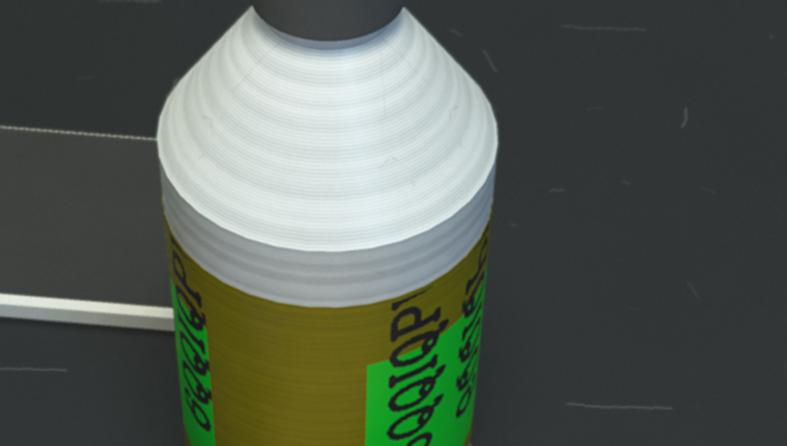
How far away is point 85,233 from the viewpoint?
1.553 feet

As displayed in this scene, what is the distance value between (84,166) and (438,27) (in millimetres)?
129

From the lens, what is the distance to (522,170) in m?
0.508

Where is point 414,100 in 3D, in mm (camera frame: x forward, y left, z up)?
(331, -4, 23)

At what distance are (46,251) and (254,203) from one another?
0.508 feet

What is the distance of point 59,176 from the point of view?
48.9 centimetres

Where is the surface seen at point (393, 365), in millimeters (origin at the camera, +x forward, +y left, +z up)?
(357, 0, -30)

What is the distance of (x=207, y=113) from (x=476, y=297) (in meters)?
0.074

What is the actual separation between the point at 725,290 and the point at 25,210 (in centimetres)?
19.5

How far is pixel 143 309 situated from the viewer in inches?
17.90

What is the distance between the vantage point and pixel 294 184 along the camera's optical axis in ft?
1.073

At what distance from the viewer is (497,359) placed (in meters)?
0.456

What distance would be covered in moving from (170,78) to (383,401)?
0.658ft

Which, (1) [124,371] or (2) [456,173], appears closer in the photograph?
(2) [456,173]

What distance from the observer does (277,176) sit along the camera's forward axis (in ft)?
1.074

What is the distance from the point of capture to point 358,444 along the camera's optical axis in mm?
372

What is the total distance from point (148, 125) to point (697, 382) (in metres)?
0.182

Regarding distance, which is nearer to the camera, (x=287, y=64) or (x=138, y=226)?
(x=287, y=64)

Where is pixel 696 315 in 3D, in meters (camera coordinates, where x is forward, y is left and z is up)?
(0.469, -0.082, -0.025)

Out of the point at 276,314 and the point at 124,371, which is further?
the point at 124,371

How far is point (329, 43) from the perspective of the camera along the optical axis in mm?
321
